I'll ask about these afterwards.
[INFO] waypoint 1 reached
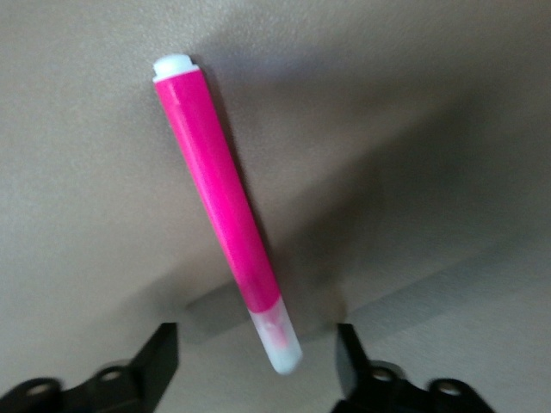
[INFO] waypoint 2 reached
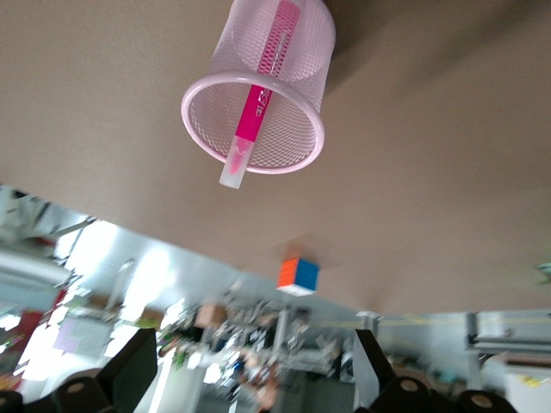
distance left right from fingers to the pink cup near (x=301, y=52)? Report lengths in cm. right: 2.3 centimeters
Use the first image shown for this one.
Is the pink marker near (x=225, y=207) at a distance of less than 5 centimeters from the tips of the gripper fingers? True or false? false
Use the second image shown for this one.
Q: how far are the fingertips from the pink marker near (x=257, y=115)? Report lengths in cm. 13.7 centimeters
